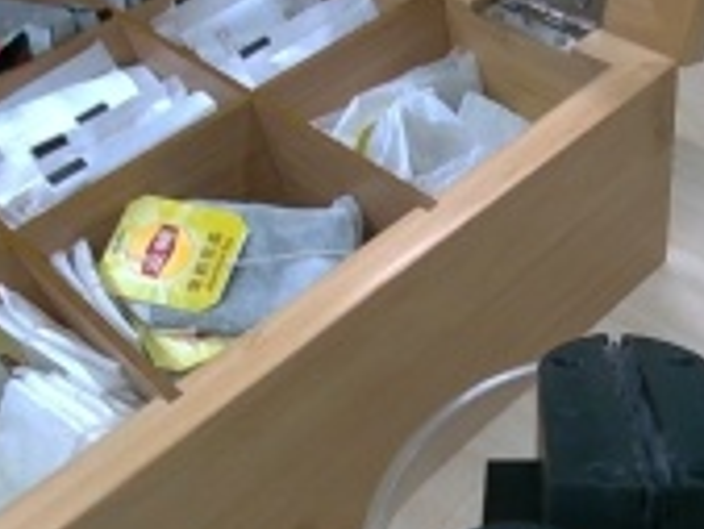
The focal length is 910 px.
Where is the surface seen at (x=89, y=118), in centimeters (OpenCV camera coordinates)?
(-7.3, -4.1, 28.5)

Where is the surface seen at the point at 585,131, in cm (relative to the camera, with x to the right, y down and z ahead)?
(5.7, -3.3, 21.9)

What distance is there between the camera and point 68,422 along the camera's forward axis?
205 mm

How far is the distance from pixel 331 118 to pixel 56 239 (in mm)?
81

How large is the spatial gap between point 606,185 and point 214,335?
0.11 metres

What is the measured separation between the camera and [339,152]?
231 mm

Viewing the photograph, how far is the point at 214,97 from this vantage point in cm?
26.9

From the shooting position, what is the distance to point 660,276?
0.915 ft

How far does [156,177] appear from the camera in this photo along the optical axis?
0.25 meters

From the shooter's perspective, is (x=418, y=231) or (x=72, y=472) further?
(x=418, y=231)

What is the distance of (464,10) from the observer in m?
0.27

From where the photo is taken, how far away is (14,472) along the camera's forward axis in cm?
21.1

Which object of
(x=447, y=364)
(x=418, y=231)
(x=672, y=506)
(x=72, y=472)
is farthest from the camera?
(x=447, y=364)

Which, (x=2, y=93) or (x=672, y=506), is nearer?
(x=672, y=506)

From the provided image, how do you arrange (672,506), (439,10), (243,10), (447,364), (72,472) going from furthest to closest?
(243,10) > (439,10) > (447,364) > (72,472) > (672,506)

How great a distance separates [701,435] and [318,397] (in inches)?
4.87

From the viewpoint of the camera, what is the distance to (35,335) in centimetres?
22.1

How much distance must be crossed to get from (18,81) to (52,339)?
4.00 inches

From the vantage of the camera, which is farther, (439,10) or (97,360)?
(439,10)

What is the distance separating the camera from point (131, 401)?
0.21 meters

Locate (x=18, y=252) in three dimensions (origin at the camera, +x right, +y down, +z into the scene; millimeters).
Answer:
(-75, -2, 229)

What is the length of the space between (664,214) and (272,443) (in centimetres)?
14.1

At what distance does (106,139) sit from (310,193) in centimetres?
6.0
